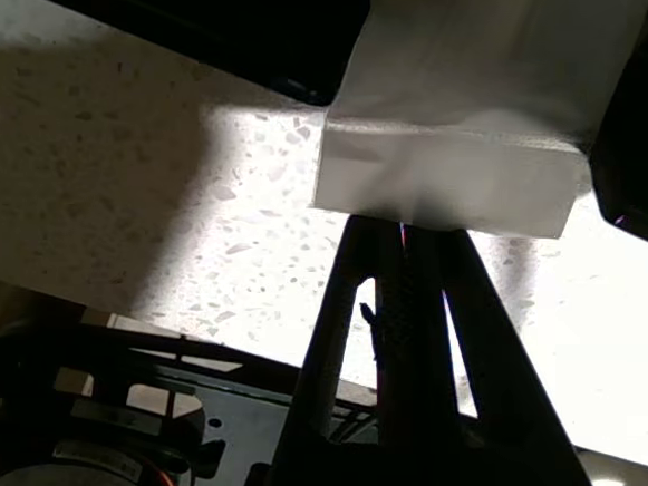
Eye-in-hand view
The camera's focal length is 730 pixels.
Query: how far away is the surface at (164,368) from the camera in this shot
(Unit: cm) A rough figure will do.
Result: 33
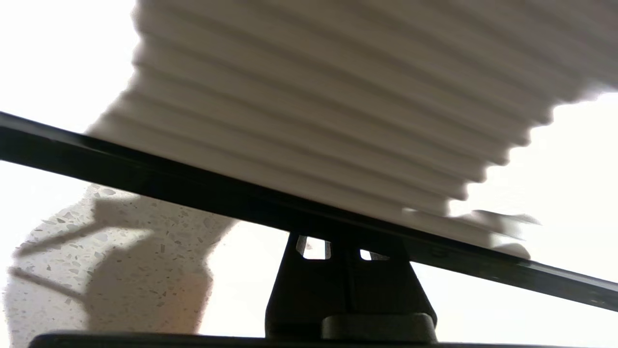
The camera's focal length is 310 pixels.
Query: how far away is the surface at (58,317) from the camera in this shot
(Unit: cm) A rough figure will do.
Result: 18
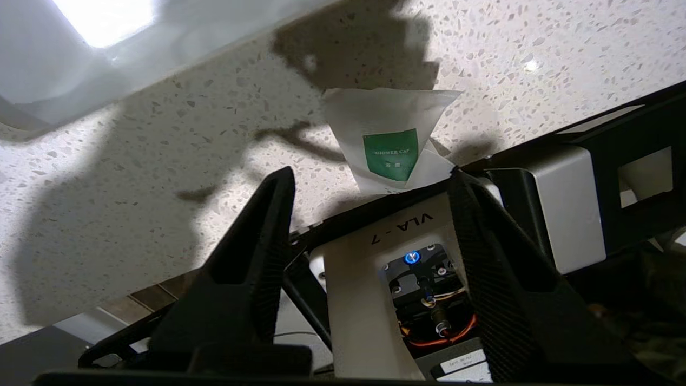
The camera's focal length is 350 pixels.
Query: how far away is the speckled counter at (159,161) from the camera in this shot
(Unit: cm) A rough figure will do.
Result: 20
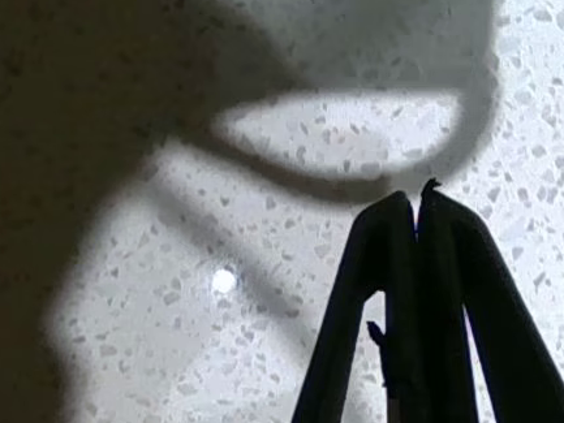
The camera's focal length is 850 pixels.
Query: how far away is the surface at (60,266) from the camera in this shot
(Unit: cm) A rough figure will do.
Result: 24
